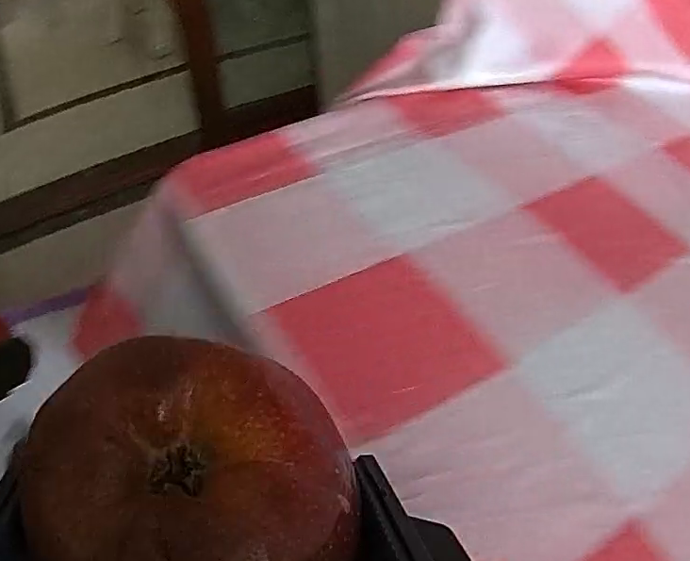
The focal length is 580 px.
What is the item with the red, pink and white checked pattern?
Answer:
It is a checked cloth, like a tablecloth.
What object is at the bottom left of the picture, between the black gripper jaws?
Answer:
An apple
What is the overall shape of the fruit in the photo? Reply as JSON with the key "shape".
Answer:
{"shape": "round"}
How far does the camera sit from the large dark-red apple seen at <188, 514>, in cm?
Answer:
~8.1 centimetres.
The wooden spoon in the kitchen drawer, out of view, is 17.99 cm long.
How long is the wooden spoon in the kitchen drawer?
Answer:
17.99 cm
